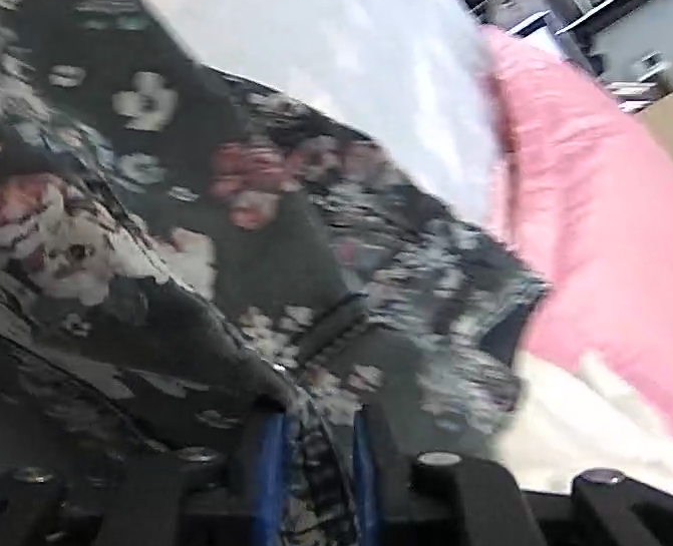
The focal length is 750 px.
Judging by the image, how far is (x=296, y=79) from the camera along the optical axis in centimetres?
58.3

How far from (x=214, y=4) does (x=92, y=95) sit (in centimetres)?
39.6

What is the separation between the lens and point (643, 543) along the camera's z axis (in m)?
0.071

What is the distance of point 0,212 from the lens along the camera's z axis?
12.5 cm

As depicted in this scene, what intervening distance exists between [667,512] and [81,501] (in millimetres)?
70

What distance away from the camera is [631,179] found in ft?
3.239

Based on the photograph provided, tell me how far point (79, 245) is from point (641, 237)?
890 mm

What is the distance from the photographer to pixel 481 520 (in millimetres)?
79

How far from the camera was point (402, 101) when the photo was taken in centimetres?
78.8

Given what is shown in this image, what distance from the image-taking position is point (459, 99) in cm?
102.4

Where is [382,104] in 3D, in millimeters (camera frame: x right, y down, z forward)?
(45, -165, 726)

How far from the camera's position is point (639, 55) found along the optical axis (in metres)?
2.224

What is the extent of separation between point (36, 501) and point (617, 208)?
93.9 cm

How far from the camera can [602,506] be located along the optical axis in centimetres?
8.1

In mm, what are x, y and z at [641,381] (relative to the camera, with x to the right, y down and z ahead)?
(344, 124, 796)

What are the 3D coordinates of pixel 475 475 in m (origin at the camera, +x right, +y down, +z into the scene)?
(0.018, 0.026, 0.093)
